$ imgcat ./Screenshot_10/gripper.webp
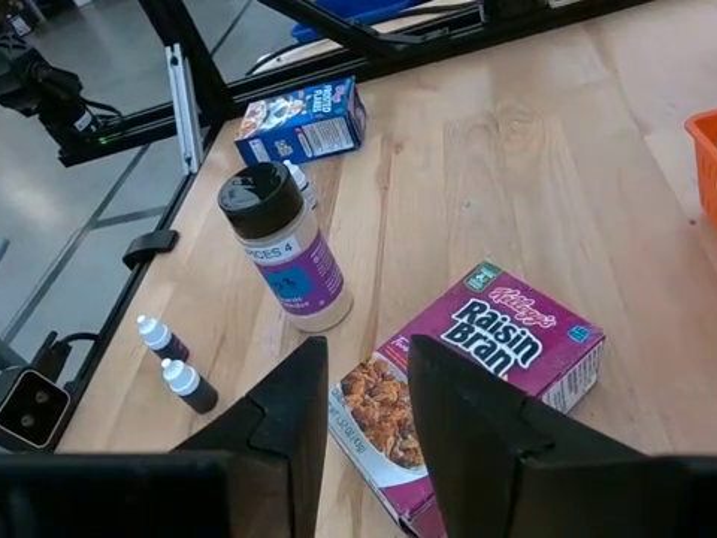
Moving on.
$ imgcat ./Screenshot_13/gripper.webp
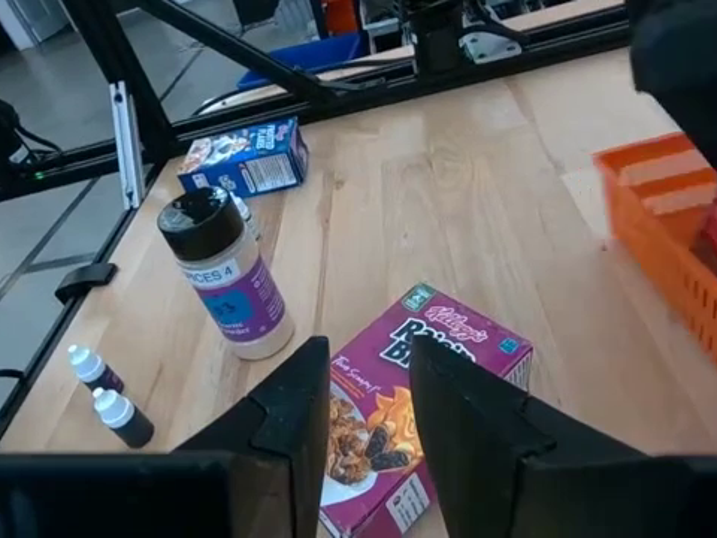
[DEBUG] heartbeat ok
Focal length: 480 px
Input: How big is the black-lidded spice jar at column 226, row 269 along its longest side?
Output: Roughly 11.8cm
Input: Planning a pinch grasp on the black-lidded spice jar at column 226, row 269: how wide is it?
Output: Roughly 4.3cm
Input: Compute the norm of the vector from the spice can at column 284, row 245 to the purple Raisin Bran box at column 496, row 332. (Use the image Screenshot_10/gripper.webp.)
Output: Roughly 12.1cm
